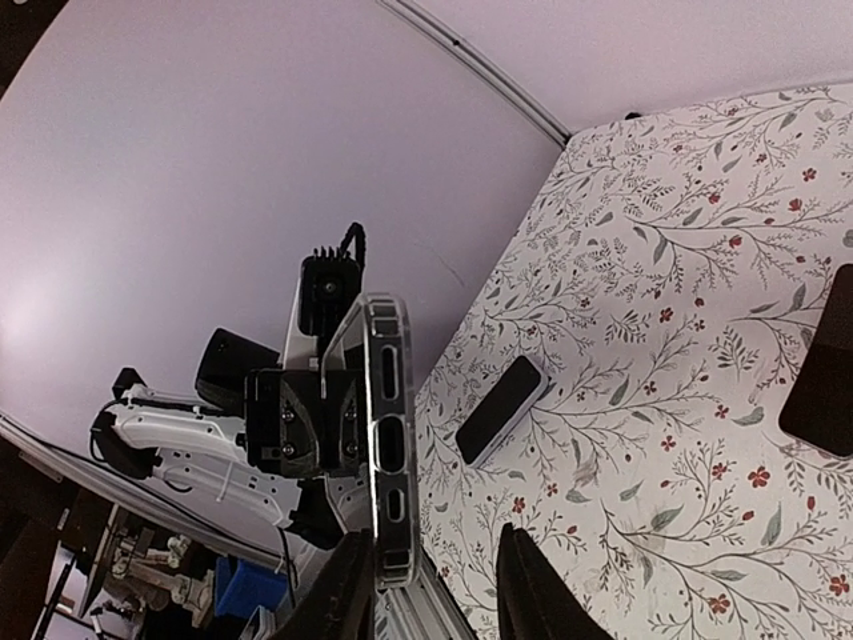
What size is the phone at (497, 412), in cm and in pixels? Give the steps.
Real size: about 14.8 cm
Endpoints: (462, 455), (538, 365)
Size in the image = sqrt((538 - 462)^2 + (455 - 365)^2) = 118 px
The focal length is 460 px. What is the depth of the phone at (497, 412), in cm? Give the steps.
Distance = focal length * real size / size in the image = 460 * 14.8 / 118 = 57.7 cm
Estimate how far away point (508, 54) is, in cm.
69.9
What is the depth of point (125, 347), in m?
0.649
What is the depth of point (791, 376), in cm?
27.1
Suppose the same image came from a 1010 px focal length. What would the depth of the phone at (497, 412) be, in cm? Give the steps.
Distance = focal length * real size / size in the image = 1010 * 14.8 / 118 = 126.7 cm
